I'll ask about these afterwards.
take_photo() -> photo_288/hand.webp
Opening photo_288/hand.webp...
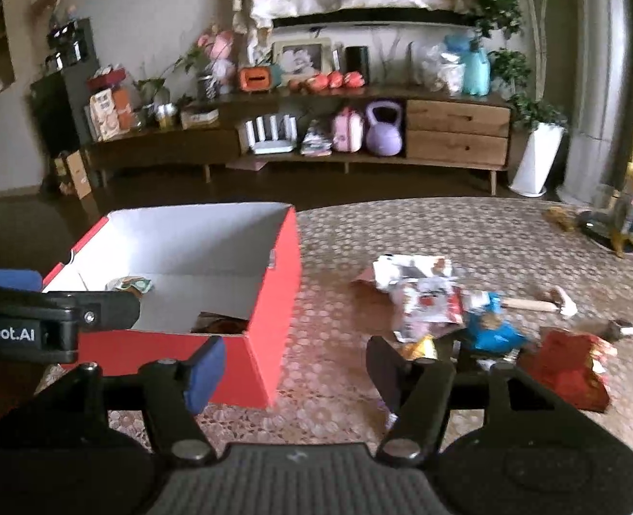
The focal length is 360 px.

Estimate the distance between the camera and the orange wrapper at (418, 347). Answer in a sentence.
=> The distance between the lens and the orange wrapper at (418, 347) is 32.5 cm.
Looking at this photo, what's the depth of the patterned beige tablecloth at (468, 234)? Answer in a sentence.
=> Relative to the camera, the patterned beige tablecloth at (468, 234) sits at a depth of 54.4 cm.
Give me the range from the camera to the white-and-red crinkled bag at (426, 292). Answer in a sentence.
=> In this image, the depth of the white-and-red crinkled bag at (426, 292) is roughly 39.6 cm.
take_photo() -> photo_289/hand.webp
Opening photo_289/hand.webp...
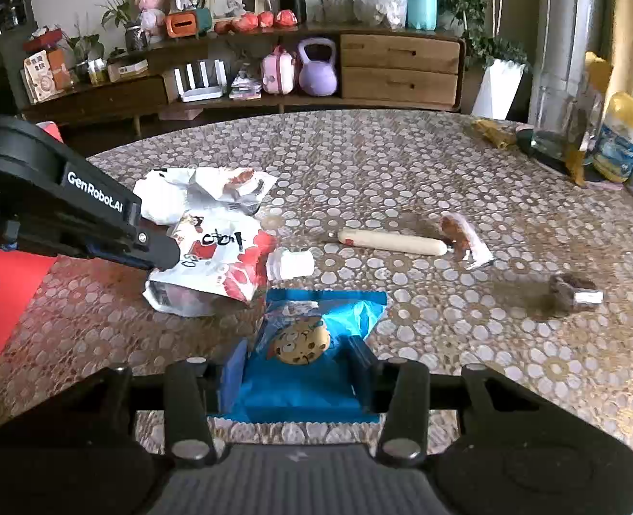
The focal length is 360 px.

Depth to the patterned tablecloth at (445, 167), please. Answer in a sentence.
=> The picture puts the patterned tablecloth at (445, 167) at a depth of 35.7 cm.
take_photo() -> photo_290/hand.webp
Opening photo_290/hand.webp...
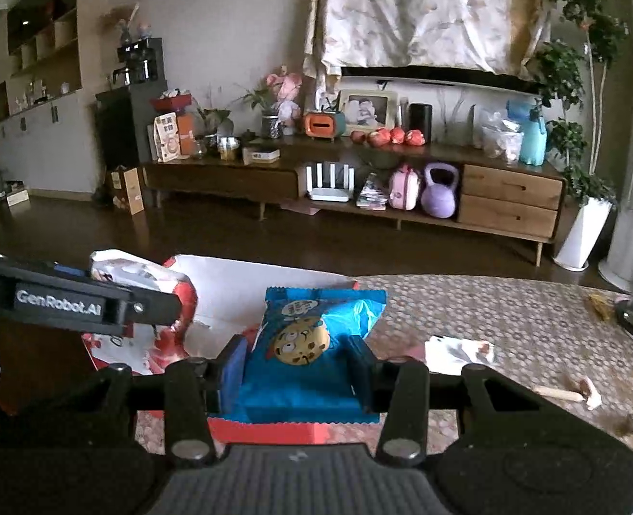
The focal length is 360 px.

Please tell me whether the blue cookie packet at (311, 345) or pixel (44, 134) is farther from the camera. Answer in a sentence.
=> Of the two, the blue cookie packet at (311, 345) and pixel (44, 134), the farther is pixel (44, 134).
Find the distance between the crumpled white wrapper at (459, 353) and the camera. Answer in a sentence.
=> The depth of the crumpled white wrapper at (459, 353) is 42.5 cm.
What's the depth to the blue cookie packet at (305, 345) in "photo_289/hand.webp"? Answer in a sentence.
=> The blue cookie packet at (305, 345) in "photo_289/hand.webp" lies at roughly 12.9 cm from the camera.
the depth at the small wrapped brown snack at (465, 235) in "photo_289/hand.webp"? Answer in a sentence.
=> Relative to the camera, the small wrapped brown snack at (465, 235) in "photo_289/hand.webp" sits at a depth of 25.4 cm.
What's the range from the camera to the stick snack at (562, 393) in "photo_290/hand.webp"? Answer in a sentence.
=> The stick snack at (562, 393) in "photo_290/hand.webp" sits 37.3 cm from the camera.
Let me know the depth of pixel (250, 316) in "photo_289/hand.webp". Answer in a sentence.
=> From where the picture was taken, pixel (250, 316) in "photo_289/hand.webp" is about 22.4 cm away.
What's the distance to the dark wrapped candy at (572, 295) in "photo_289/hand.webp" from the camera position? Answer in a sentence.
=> The dark wrapped candy at (572, 295) in "photo_289/hand.webp" lies at roughly 19.1 cm from the camera.
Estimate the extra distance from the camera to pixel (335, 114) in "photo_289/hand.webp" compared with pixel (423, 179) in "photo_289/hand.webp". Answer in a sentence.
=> The depth offset of pixel (335, 114) in "photo_289/hand.webp" relative to pixel (423, 179) in "photo_289/hand.webp" is 13.3 cm.
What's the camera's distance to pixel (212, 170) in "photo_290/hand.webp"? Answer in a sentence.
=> The distance between the camera and pixel (212, 170) in "photo_290/hand.webp" comes out to 207.7 cm.
